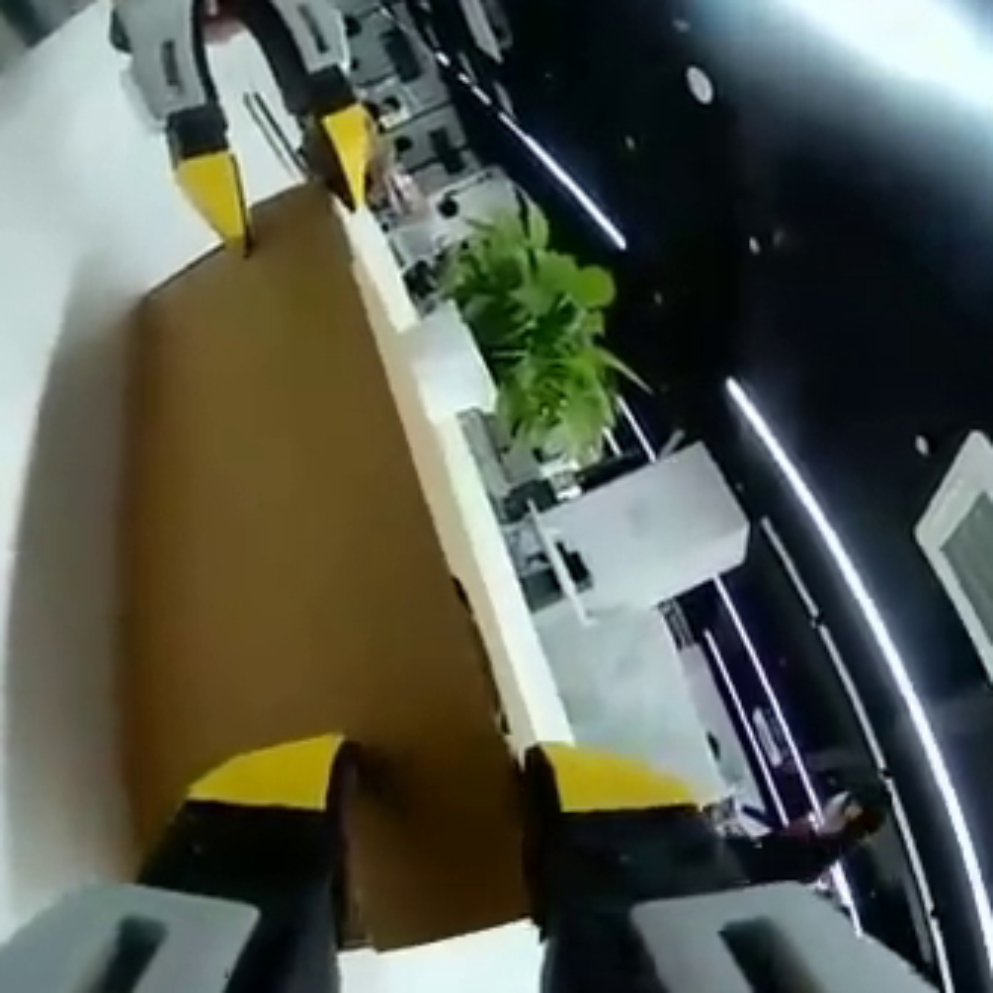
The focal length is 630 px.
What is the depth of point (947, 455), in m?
2.07
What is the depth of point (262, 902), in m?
0.06
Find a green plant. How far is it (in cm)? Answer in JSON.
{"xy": [532, 306], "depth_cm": 77.5}
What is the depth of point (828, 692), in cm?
436.4
